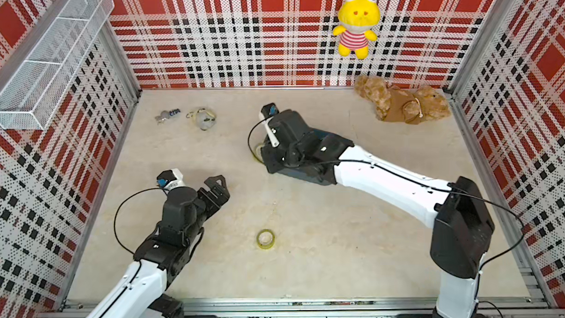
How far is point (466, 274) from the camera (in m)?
0.486
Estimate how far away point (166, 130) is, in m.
1.138
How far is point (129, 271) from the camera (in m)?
0.560
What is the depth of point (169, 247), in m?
0.631
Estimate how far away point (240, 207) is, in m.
0.947
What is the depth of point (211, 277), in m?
0.833
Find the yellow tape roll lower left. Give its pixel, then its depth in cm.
(265, 239), 89.0 cm
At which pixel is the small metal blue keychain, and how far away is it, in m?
(165, 115), 1.145 m
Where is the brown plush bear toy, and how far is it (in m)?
(390, 104), 1.079 m
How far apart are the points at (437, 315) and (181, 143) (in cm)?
83.1
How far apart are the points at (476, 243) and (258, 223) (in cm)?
55.6
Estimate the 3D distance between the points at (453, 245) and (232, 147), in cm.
73.7
